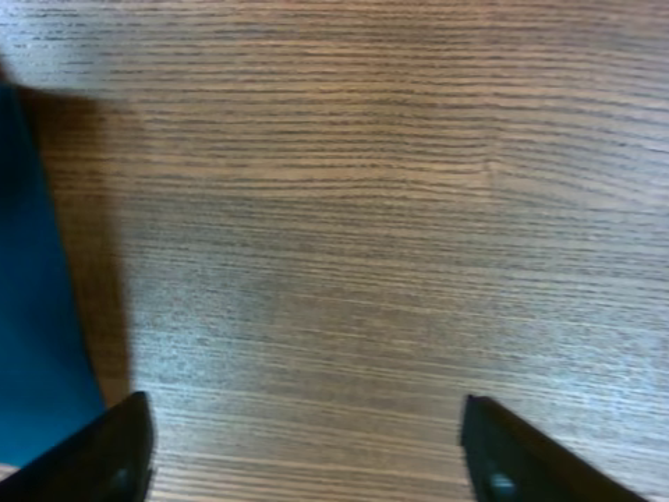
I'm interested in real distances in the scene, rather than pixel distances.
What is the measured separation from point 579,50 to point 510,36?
21mm

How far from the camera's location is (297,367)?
18.2cm

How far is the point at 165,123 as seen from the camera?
0.156 m

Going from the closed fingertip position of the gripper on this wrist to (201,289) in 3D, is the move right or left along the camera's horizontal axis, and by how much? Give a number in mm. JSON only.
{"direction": "left", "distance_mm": 48}

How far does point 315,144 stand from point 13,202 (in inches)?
4.50

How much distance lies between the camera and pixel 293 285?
0.561ft

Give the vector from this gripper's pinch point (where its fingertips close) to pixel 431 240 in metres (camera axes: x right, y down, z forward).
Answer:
(0.038, -0.038, 0.067)

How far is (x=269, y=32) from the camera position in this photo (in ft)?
0.474

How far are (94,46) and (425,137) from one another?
116mm

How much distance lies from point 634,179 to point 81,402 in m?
0.231

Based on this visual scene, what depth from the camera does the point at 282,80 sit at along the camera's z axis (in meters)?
0.149

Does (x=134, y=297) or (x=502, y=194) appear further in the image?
(x=134, y=297)

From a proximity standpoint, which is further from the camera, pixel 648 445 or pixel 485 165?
pixel 648 445

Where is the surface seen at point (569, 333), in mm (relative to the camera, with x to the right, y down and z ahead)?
(87, 31, 169)

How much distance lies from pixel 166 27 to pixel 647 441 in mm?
235

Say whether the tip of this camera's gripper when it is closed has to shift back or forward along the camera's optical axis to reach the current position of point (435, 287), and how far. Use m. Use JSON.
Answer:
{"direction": "forward", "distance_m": 0.073}

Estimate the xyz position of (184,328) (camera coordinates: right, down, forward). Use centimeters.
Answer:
(-6.1, 3.1, 18.0)

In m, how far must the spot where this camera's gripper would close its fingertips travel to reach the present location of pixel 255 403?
0.103

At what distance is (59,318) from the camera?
0.589 feet

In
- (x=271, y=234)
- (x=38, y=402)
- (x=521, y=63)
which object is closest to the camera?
(x=521, y=63)

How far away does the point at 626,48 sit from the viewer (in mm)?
139

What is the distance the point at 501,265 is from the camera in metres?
0.163

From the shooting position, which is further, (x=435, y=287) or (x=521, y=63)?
(x=435, y=287)

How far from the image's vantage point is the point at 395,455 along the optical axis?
0.192 m

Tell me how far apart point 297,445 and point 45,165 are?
0.496 ft

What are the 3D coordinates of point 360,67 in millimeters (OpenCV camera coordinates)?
(8, -59, 146)

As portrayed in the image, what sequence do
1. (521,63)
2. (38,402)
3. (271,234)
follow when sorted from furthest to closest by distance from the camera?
(38,402)
(271,234)
(521,63)
